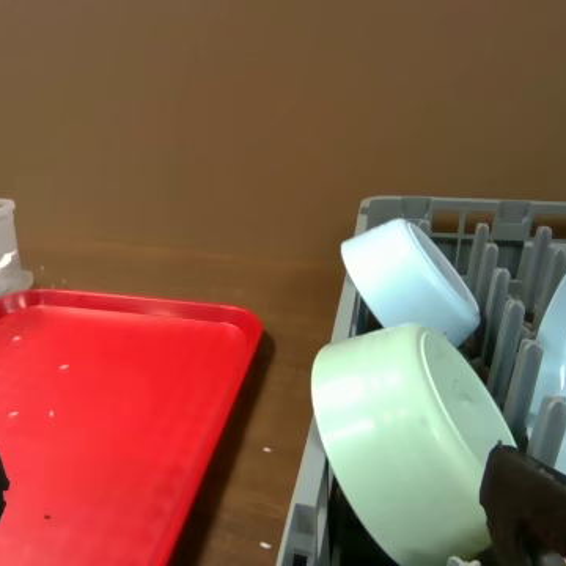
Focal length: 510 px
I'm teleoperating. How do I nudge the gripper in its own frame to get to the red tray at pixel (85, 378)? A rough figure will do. Move the gripper 13 cm to the left, 19 cm down and 29 cm forward.
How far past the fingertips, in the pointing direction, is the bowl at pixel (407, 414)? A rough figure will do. Looks like 9 cm.
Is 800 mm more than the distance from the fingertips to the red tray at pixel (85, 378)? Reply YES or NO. YES
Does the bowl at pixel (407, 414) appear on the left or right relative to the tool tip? That's right.
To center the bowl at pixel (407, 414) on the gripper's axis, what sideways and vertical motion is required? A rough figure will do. The in-plane displacement from the gripper axis to the bowl at pixel (407, 414) amounts to 7 cm to the right and 6 cm down.
